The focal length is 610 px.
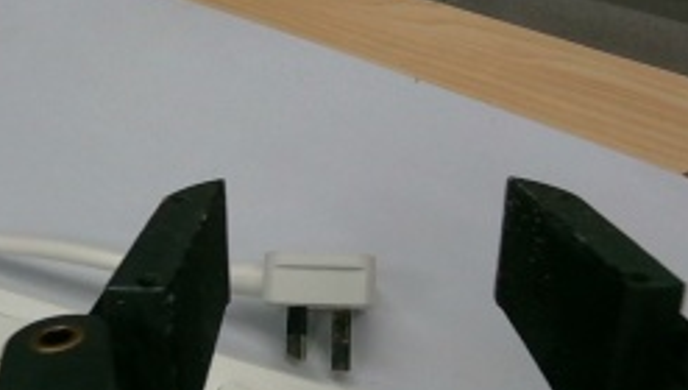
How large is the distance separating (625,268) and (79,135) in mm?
259

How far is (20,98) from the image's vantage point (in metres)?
0.29

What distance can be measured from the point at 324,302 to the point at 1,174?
16.9cm

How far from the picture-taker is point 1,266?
0.751ft

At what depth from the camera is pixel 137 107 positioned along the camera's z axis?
0.29m

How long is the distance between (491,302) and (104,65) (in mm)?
226

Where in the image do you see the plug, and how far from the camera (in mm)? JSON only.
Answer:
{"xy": [318, 288], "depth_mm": 185}

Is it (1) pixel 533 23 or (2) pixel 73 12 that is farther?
(1) pixel 533 23

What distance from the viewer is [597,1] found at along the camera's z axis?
56.14 inches

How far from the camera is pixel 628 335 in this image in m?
0.07

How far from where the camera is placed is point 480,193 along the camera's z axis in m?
0.25

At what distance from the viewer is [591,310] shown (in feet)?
0.26

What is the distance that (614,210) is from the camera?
0.806 feet

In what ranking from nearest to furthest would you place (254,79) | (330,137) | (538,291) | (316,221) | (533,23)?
(538,291), (316,221), (330,137), (254,79), (533,23)

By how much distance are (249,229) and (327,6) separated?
0.19 m

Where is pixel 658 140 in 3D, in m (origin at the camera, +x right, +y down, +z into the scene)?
(0.152, -0.027, 0.300)

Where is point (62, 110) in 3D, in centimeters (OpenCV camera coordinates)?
(-13.7, -4.1, 28.7)
